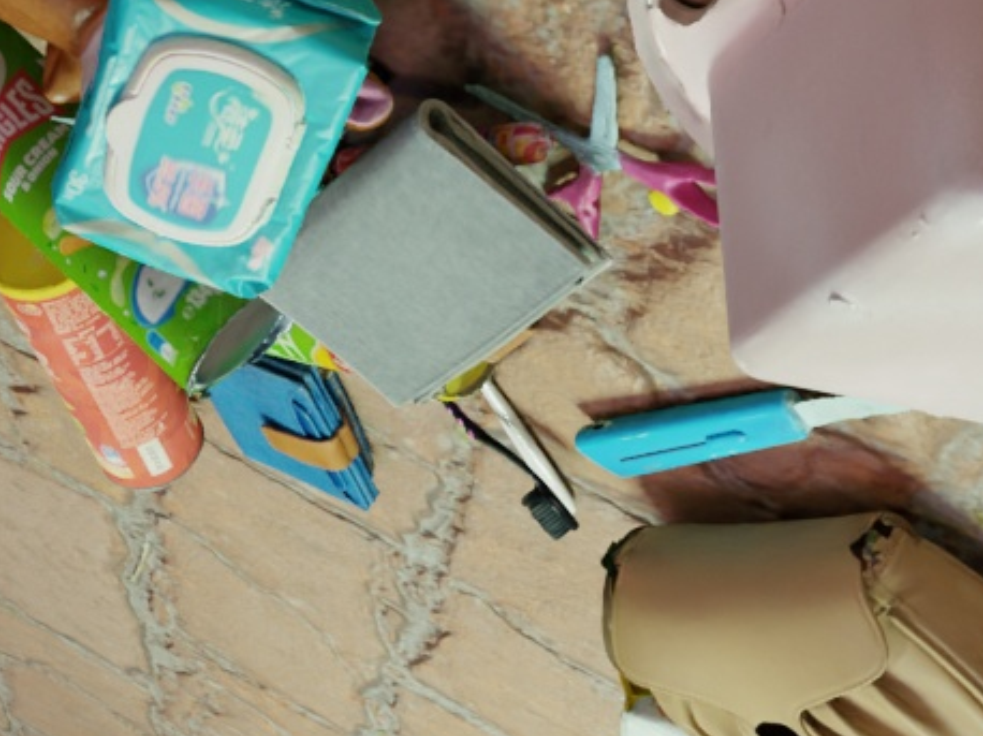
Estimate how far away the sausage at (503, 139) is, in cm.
82.4
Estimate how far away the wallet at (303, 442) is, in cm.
112.0
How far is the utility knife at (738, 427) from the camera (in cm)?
87.7
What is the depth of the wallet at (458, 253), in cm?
81.0
